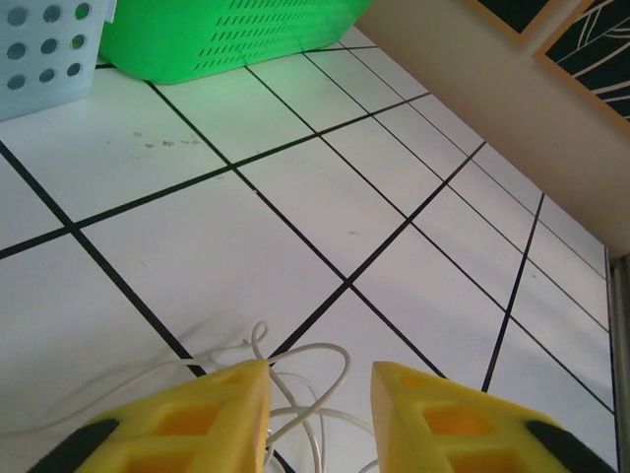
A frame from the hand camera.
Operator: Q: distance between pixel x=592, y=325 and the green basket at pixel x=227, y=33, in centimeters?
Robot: 37.8 cm
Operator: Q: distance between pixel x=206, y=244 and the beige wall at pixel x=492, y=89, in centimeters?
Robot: 51.6 cm
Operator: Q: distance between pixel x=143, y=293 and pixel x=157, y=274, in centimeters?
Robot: 1.1 cm
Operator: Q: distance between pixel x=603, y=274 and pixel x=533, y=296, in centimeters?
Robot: 17.8 cm
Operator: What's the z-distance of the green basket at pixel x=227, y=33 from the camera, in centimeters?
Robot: 24.7 cm
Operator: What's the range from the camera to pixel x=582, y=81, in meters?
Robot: 0.494 m
